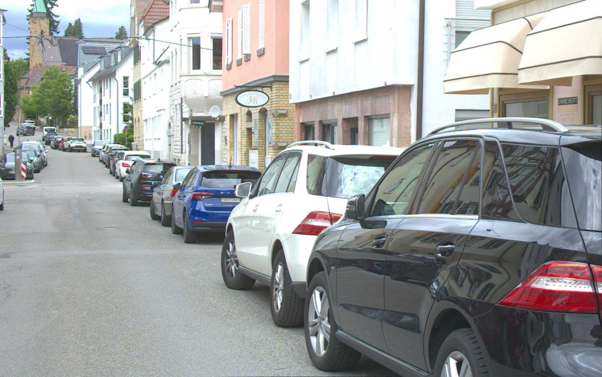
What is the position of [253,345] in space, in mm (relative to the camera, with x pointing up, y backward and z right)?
(-1365, -9192, -387)

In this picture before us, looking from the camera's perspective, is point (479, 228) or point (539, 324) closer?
point (539, 324)

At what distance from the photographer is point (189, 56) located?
2384 inches

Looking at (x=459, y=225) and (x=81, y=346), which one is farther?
(x=81, y=346)

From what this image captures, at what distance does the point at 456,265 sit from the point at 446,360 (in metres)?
0.51

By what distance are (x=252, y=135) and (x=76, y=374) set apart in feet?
97.1

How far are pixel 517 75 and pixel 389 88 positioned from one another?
800 centimetres

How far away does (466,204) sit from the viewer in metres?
5.66

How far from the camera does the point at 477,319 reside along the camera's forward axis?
4.91m

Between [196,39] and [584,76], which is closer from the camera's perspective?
[584,76]

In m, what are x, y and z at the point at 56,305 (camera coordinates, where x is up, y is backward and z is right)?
(-1.28, -11.44, -2.58)

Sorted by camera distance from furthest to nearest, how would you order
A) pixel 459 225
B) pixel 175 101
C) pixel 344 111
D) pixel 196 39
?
pixel 175 101 > pixel 196 39 > pixel 344 111 > pixel 459 225

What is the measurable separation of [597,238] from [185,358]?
4.76 metres

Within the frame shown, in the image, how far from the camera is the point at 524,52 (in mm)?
12726

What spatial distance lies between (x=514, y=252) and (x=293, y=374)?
3.66 metres

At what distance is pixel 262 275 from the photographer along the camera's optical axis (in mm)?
11316

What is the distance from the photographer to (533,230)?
4659mm

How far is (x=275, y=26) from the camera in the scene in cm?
3230

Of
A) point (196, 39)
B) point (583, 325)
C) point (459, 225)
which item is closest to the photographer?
point (583, 325)

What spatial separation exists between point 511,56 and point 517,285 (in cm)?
851

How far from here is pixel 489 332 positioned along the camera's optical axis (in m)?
4.75

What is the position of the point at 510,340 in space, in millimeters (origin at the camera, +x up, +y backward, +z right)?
(-628, -4366, 862)

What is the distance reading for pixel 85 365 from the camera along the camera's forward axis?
26.9 feet
